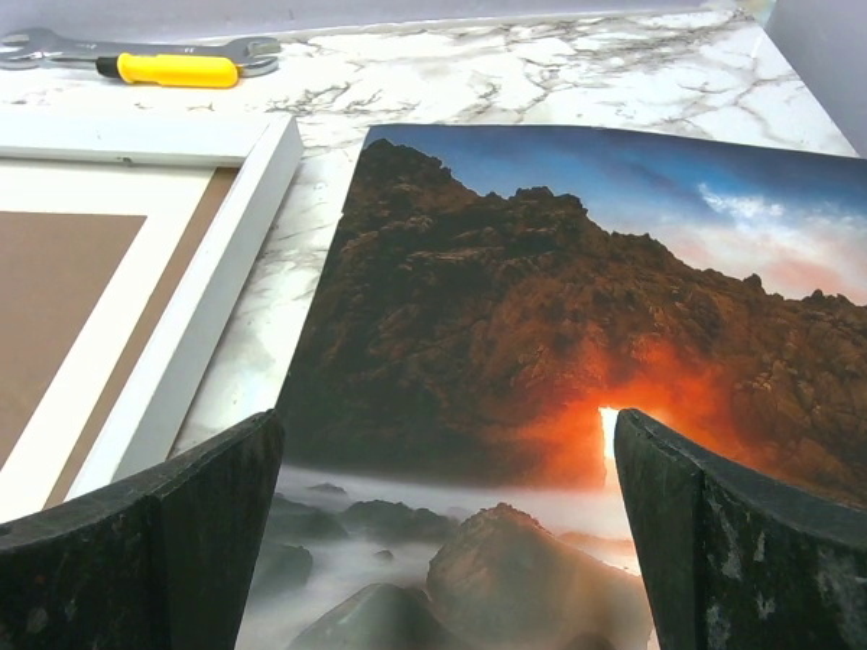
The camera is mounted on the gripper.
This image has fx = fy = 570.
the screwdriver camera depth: 39.1 cm.
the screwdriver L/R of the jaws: Left.
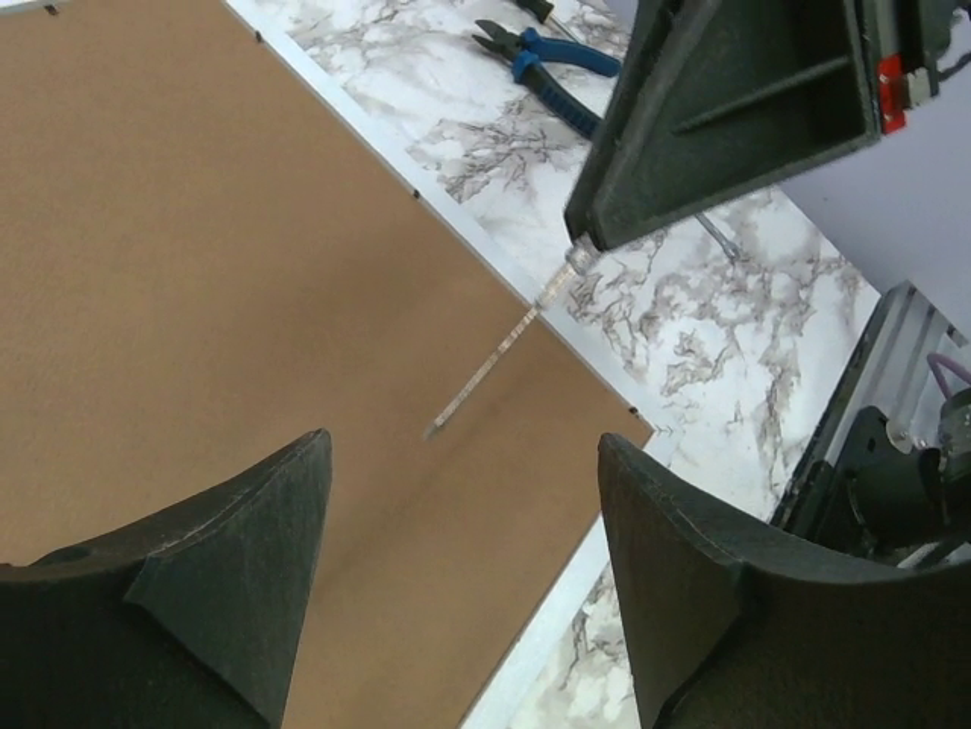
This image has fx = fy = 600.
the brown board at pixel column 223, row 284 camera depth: 29.7 cm.
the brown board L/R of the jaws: Left.
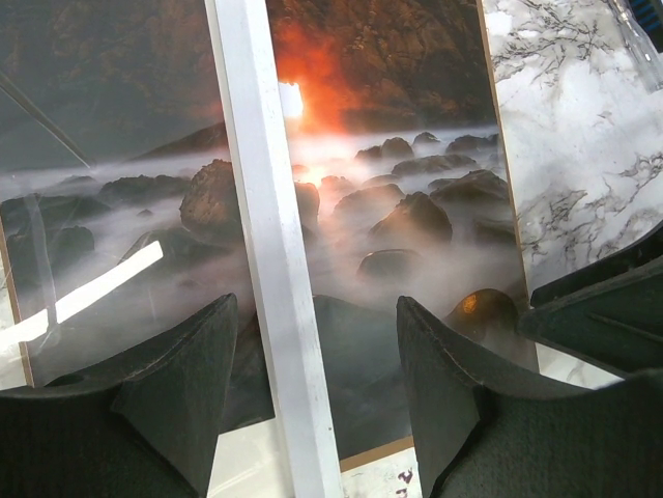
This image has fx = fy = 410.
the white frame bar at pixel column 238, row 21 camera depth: 22.7 cm.
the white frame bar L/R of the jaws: Left.
